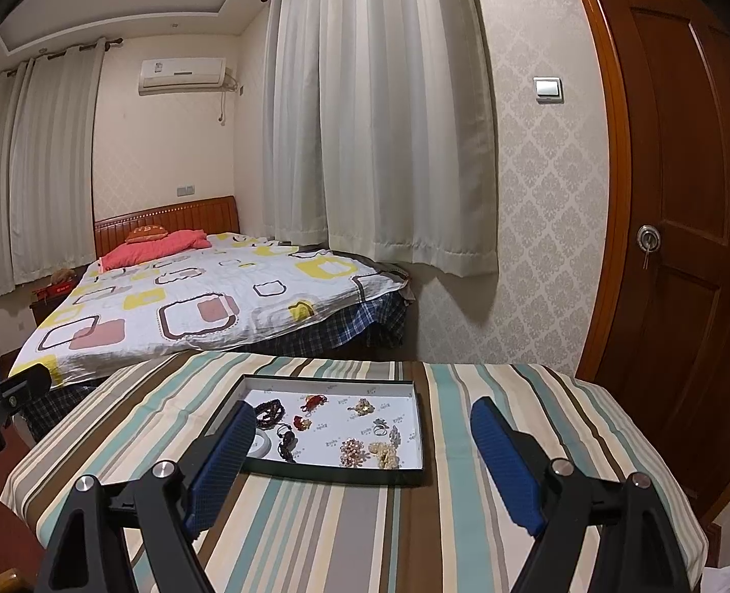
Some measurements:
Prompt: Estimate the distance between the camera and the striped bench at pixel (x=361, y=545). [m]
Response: 0.269

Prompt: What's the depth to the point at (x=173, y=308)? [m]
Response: 0.881

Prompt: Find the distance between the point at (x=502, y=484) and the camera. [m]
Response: 0.078

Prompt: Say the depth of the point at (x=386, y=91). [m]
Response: 0.987

